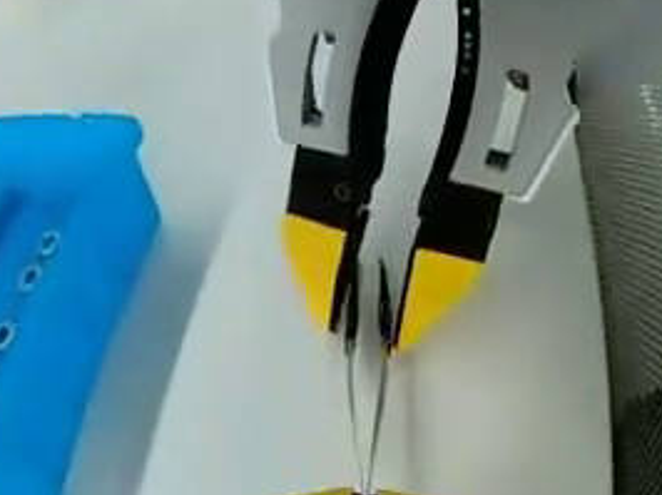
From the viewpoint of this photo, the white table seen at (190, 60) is 31 centimeters away.
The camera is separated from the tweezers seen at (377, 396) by 18 centimeters.
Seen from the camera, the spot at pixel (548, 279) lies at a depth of 20 centimeters.
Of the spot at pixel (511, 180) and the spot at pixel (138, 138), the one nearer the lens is the spot at pixel (511, 180).
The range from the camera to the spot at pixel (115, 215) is 19 centimeters.
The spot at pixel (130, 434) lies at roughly 18 centimeters from the camera.
